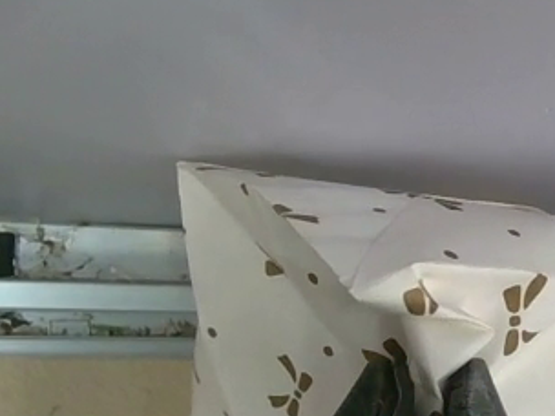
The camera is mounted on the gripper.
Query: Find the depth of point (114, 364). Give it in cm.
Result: The z-distance from the camera to point (114, 364) is 26.8 cm.
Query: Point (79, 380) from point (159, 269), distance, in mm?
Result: Taking depth into account, point (79, 380) and point (159, 269) are 57 mm apart.
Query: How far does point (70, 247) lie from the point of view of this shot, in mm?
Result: The depth of point (70, 247) is 313 mm.
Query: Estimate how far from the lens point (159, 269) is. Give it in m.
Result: From the viewpoint of this photo, point (159, 269) is 0.310 m away.
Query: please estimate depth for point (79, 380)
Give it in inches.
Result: The camera is separated from point (79, 380) by 10.5 in.
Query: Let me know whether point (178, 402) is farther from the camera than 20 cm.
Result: yes
